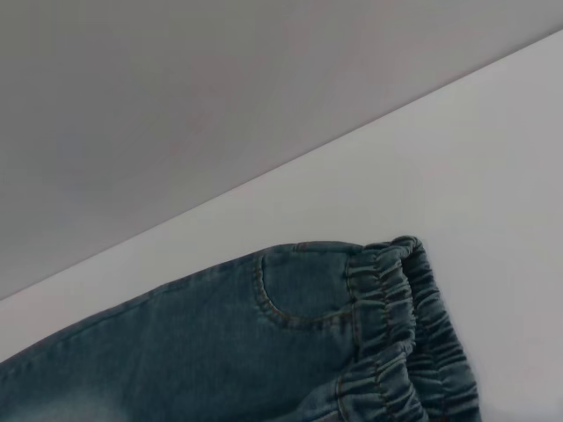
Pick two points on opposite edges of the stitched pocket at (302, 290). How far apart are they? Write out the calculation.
Actual size ≈ 5.9 cm
Opposite edges: (302, 252), (302, 329)
Size in the image = 329 - 252 = 77 px
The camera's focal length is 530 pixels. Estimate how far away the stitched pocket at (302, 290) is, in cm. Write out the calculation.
Depth = focal length × actual size / size in the image = 530 × 5.9 / 77 = 40.6 cm
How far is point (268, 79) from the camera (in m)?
0.418
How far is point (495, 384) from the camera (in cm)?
30.0
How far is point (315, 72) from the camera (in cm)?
42.1
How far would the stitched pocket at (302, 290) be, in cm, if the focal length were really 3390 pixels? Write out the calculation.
Depth = focal length × actual size / size in the image = 3390 × 5.9 / 77 = 259.8 cm
